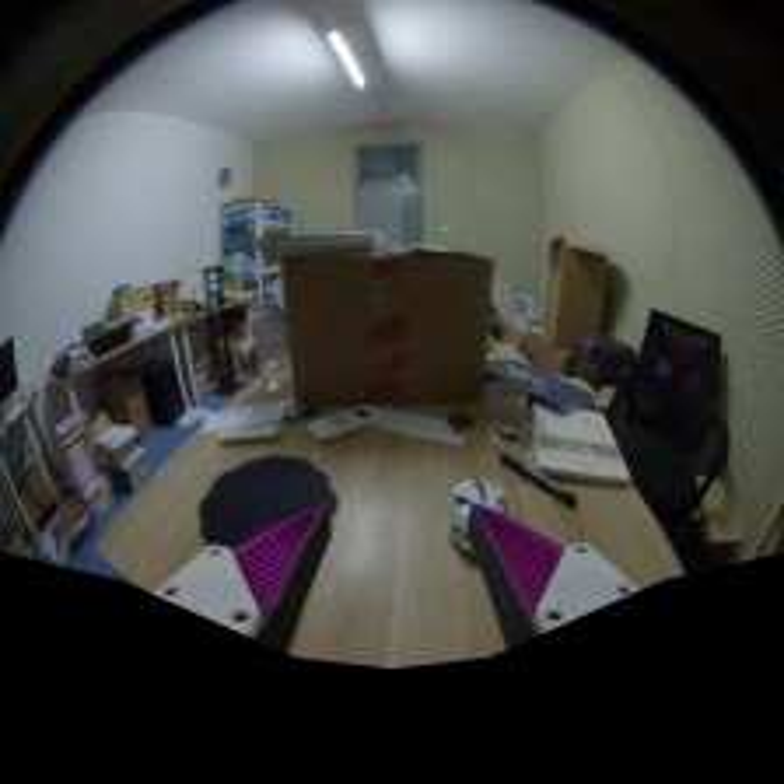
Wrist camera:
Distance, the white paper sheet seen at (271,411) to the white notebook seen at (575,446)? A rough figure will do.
About 608 mm.

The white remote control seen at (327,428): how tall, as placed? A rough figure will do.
It's 17 mm tall.

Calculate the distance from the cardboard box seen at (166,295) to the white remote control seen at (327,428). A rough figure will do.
2412 mm or so.

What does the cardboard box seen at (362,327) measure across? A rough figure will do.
Maybe 394 mm.

